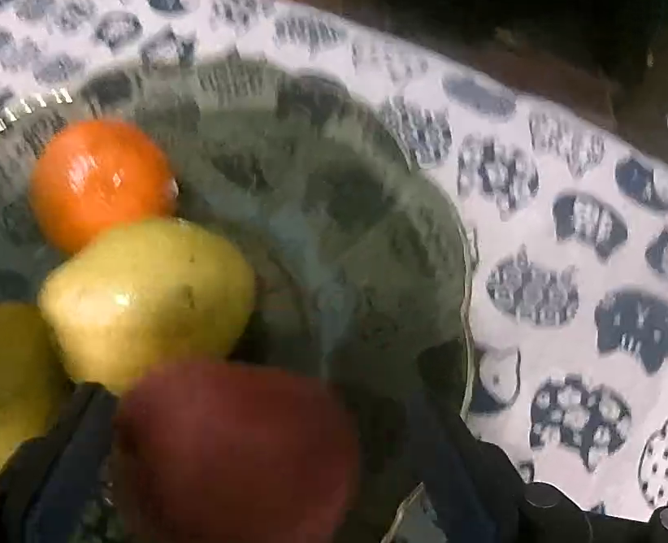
Tell me the distance from the viewpoint to the red apple at column 236, row 464. Answer in cm. Tell me briefly. Close to 11.2 cm.
Report the point-to-point distance between the surface at column 626, row 236 and the red apple at column 236, row 464. Answer in cm. Tell me briefly. About 19.5 cm.
How much distance separates the camera from the surface at column 470, row 39 (cm)? Tell me briefly. The camera is 66.2 cm from the surface at column 470, row 39.
Distance from camera to the surface at column 88, row 59: does it exceed 48 cm? Write 1 for yes and 0 for no. 0
